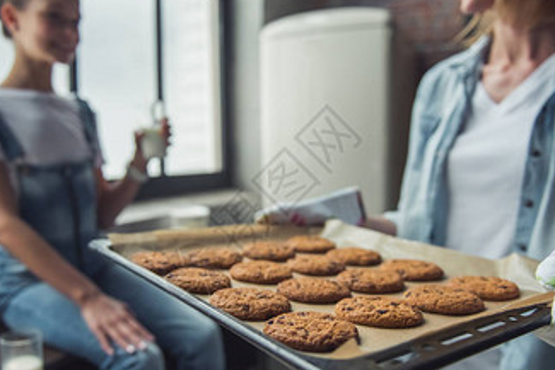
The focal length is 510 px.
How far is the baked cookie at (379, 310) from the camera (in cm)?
75.4
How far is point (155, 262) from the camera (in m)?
0.87
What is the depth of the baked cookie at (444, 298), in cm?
80.4
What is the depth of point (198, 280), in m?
0.81
